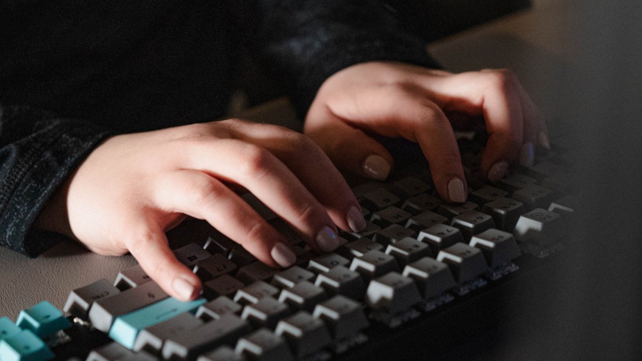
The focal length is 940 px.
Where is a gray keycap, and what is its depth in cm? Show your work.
Location: (124, 304)
Edge pixels: (89, 320), (160, 288)
Span in the image = sqrt((160 - 89)**2 + (320 - 288)**2) = 78 px
True span ~ 3.0 cm
Distance from the camera = focal length * true span / span in the image = 940 * 3.0 / 78 = 36.2 cm
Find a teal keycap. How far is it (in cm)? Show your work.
Location: (149, 319)
Edge pixels: (109, 335), (204, 299)
Span in the image = sqrt((204 - 109)**2 + (335 - 299)**2) = 102 px
True span ~ 3.9 cm
Distance from the camera = focal length * true span / span in the image = 940 * 3.9 / 102 = 35.9 cm
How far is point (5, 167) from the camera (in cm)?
45.4
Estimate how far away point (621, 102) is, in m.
0.285
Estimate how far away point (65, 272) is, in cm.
43.1
